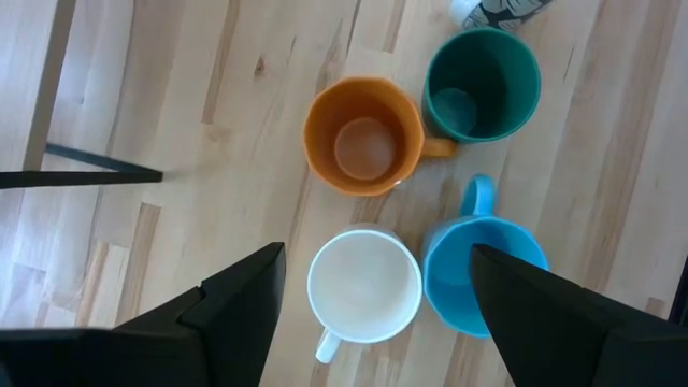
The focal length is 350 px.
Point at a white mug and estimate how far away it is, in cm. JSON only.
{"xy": [366, 285], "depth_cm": 32.6}
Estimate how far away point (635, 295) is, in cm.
33.2
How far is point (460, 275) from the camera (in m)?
0.338
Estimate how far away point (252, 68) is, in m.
0.352
